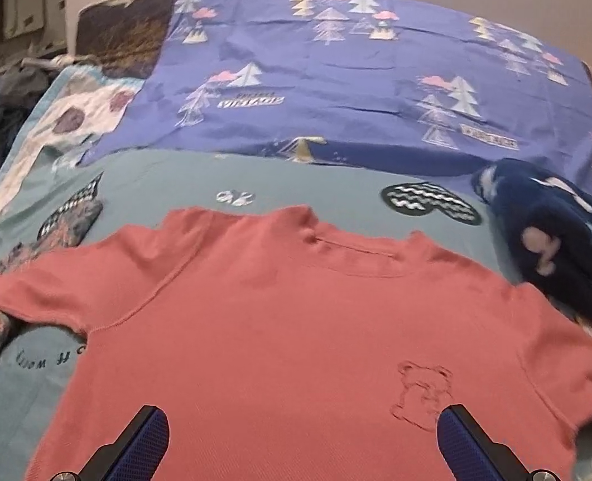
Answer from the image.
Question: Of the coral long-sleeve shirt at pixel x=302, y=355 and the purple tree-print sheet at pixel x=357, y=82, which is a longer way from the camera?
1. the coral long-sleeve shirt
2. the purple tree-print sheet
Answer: 2

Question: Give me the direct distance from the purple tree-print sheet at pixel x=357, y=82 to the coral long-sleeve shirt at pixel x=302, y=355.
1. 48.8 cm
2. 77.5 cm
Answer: 2

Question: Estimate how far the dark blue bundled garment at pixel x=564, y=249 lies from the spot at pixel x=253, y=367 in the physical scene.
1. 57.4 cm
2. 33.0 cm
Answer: 2

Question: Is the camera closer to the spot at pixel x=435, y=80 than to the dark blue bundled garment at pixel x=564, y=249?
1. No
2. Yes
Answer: 1

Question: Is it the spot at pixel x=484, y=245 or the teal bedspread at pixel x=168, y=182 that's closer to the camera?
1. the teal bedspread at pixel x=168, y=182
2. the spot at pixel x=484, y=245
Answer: 2

